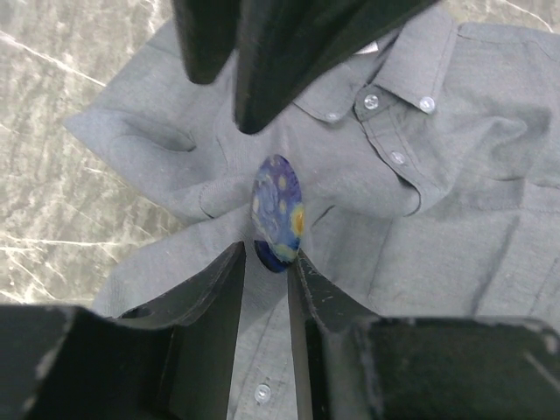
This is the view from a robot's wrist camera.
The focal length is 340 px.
Operator: Suppose the garment seen at (421, 148) gets nudged to the left in the picture; would it end up more centred?
(A) no
(B) yes
Robot: (B) yes
Operator: To place a caption next to the small pale button seen at (372, 101) outside the gap between the small pale button seen at (372, 101) and the gripper, should it sit to the left or right of the small pale button seen at (372, 101)?
(A) left
(B) right
Robot: (B) right
